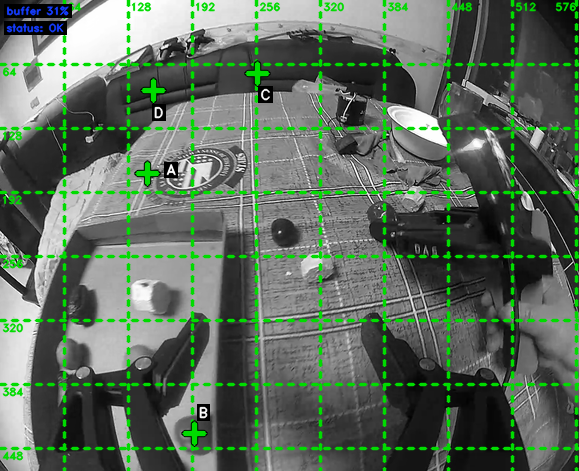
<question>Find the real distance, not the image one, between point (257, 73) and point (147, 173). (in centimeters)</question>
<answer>95.8</answer>
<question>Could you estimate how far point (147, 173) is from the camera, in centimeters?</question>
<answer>30.3</answer>
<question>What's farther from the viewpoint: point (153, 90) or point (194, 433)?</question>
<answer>point (153, 90)</answer>
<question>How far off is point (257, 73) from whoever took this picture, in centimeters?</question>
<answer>94.7</answer>
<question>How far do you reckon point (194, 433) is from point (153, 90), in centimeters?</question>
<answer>141.8</answer>
